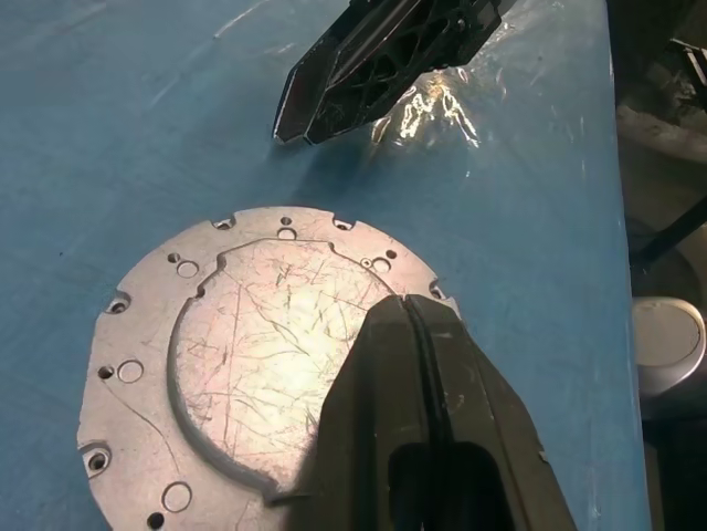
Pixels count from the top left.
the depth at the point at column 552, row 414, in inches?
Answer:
6.0in
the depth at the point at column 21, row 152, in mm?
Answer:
162mm
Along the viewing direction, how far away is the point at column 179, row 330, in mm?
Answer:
101mm
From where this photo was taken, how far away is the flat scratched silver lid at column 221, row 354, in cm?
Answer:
9.8cm
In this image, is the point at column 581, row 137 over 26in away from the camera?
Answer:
No
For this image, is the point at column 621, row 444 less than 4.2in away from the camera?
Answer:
No
